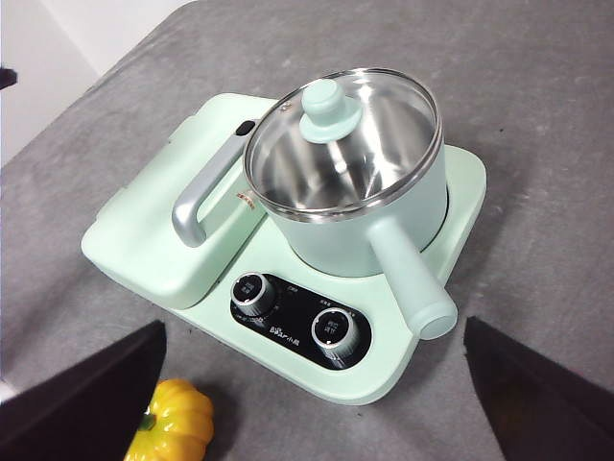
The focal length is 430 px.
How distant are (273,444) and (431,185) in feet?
0.796

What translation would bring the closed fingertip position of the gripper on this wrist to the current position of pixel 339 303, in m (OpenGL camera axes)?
(0.019, -0.031, -0.230)

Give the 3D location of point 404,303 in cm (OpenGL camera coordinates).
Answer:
(5.4, -4.5, -26.3)

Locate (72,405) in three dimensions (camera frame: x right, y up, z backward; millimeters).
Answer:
(-46, -34, -83)

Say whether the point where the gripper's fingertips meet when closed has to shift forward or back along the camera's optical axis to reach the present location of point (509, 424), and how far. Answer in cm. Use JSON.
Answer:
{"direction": "back", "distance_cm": 2.5}

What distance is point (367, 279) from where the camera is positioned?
35.6cm

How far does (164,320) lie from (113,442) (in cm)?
39.2

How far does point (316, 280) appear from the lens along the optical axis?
0.372 meters

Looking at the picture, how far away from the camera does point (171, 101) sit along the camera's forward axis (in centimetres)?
74.6

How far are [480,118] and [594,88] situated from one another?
12.0cm

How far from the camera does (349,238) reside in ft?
1.021

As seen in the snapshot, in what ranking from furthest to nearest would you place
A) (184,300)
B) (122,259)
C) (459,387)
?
(122,259)
(184,300)
(459,387)

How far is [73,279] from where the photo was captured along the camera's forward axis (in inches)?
21.79

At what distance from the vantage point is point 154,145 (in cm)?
68.0

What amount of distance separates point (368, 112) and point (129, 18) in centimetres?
108.3

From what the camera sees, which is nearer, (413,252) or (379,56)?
(413,252)

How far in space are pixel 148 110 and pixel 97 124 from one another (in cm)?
10.6

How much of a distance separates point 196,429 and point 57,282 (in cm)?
33.2

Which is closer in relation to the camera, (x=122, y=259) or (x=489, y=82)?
(x=122, y=259)

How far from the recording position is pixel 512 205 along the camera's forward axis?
419 mm

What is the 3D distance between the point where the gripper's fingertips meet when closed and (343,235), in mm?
188

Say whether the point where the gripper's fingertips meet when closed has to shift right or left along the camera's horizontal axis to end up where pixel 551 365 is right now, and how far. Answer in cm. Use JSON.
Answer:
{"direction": "right", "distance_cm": 4.9}

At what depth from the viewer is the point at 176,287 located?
37.8 cm

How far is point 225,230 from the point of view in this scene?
399 millimetres

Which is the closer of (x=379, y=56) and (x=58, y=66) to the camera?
(x=379, y=56)

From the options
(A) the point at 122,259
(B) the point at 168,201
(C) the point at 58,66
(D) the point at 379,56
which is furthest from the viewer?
(C) the point at 58,66

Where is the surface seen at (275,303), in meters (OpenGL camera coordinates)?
(-0.033, -0.063, -0.368)
